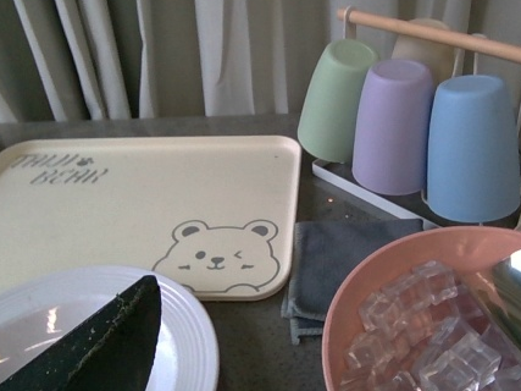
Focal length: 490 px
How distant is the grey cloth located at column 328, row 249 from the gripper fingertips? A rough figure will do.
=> I estimate 33 centimetres.
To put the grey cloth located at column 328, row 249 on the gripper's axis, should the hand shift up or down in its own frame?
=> You'd move down.
